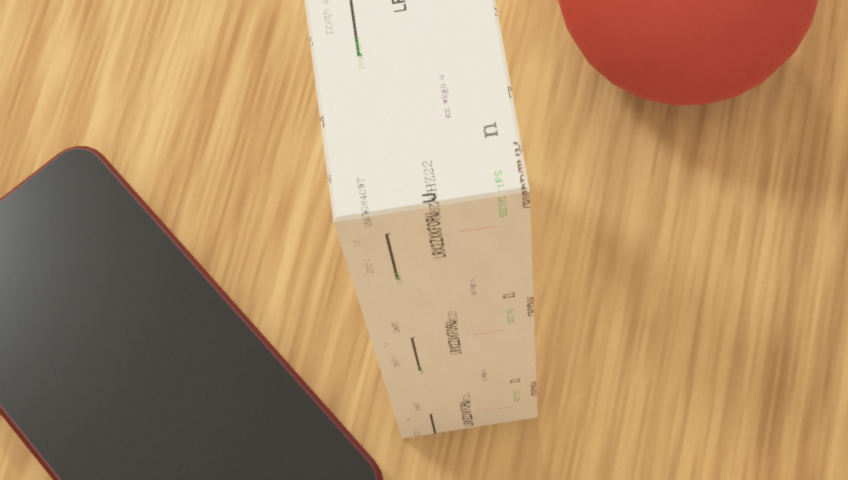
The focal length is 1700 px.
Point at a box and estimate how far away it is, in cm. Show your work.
Pixel: (430, 203)
Endpoints: (334, 221), (529, 196)
Span in pixels = sqrt((529 - 334)**2 + (221 - 196)**2) = 197 px
Actual span ~ 4.1 cm
Depth = focal length * actual span / span in pixels = 1700 * 4.1 / 197 = 35.4 cm
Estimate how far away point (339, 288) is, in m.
0.535
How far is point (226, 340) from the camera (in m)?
0.523
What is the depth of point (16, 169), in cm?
55.9
